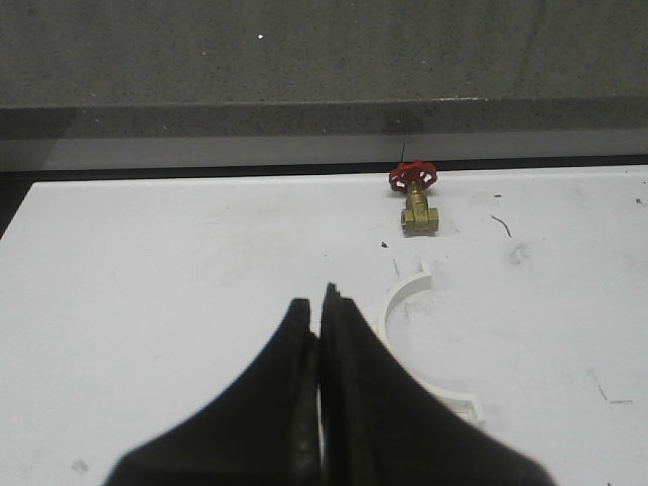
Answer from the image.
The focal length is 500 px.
Prompt: How far from the camera would you say the point at (126, 44) is?
Response: 60.4 cm

Prompt: What's the 3D distance the point at (187, 120) to the point at (452, 235)?
Response: 29.6 cm

Prompt: Tell me the distance from the viewpoint to the point at (552, 83).
Response: 52.4 cm

Prompt: What's the distance from my viewpoint to the point at (99, 205)?
Response: 53.7 cm

